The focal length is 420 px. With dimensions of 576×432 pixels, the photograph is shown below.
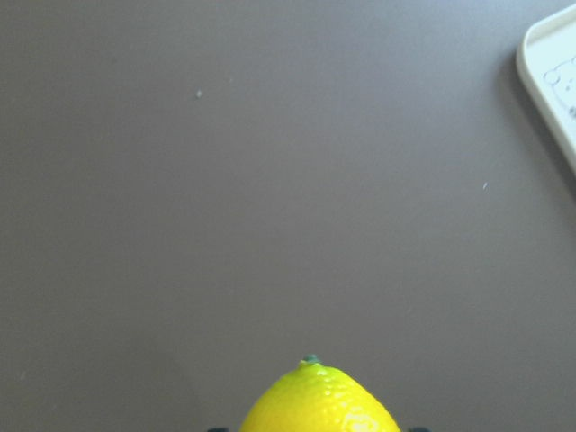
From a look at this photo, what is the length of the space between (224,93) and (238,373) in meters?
0.16

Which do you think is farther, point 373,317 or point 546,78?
point 546,78

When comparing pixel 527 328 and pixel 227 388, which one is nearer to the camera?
pixel 227 388

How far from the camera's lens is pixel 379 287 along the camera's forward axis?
0.26 metres

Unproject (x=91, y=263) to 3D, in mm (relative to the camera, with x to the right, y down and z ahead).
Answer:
(-99, 23, 211)

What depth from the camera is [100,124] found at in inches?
8.96

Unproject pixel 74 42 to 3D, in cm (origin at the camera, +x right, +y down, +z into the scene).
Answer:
(-12.0, -9.8, 23.3)

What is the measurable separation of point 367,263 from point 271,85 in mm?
126

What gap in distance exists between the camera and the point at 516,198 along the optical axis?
0.30 metres

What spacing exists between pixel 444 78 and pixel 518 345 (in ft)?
0.64

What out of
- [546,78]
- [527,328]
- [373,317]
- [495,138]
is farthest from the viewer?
[546,78]

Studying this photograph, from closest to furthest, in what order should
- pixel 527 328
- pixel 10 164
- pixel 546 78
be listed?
pixel 10 164 < pixel 527 328 < pixel 546 78

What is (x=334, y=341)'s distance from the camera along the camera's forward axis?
240 mm

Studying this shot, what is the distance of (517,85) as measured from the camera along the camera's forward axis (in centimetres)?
32.7

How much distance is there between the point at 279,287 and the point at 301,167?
0.07 metres

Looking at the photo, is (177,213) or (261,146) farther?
(261,146)

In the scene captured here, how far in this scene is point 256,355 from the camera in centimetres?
22.6

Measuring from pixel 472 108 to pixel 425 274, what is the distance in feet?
0.44

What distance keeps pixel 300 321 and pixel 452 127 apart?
0.18 metres

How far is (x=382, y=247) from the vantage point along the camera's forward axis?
0.862ft

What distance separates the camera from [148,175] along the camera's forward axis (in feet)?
0.75

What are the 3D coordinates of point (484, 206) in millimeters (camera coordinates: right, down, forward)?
(138, -8, 294)

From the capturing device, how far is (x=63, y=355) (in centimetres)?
19.9
